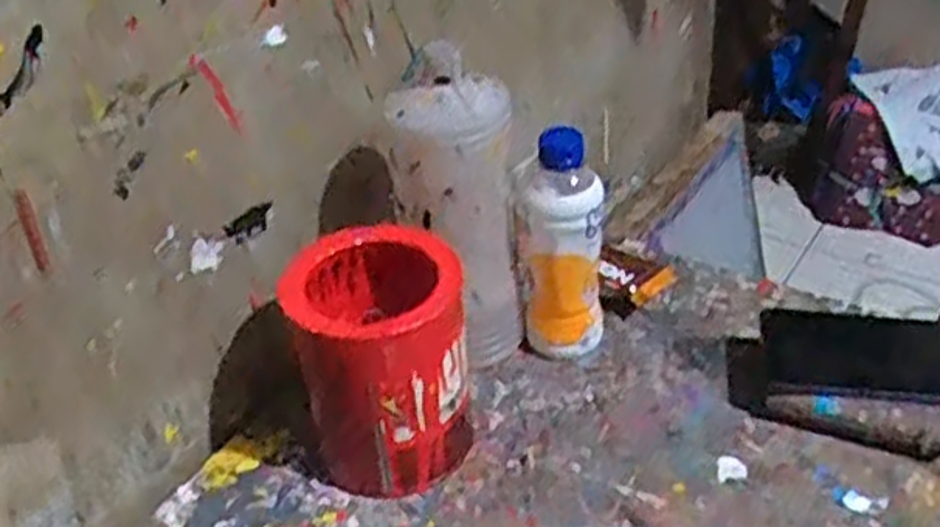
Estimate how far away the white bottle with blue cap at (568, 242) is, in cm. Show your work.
Edge pixels: (562, 125), (562, 357)
Actual span ≈ 16.4 cm
Span in the image = 357 − 125 = 232 px
Focal length ≈ 1000 px
Depth = focal length × actual span / span in the image = 1000 × 16.4 / 232 = 70.7 cm
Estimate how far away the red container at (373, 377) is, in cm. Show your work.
Edge pixels: (373, 224), (373, 497)
Actual span ≈ 17.4 cm
Span in the image = 497 − 224 = 273 px
Depth = focal length × actual span / span in the image = 1000 × 17.4 / 273 = 63.7 cm
